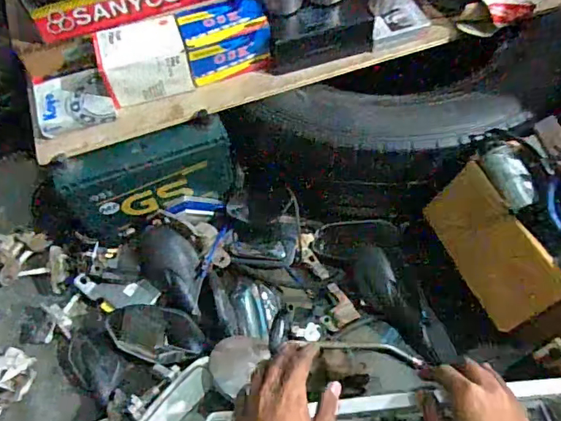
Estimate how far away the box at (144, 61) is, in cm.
62.6
